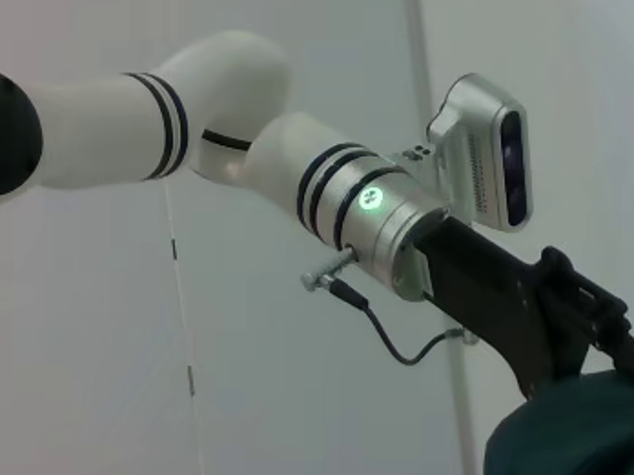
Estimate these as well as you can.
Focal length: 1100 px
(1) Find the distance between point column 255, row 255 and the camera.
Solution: ~58.2 inches
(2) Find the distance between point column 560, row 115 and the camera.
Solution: ~43.6 inches
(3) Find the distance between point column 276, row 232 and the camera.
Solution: ~58.2 inches
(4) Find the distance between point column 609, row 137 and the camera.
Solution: ~40.2 inches
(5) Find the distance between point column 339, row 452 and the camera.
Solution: ~58.1 inches
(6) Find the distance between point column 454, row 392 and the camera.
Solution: ~58.4 inches
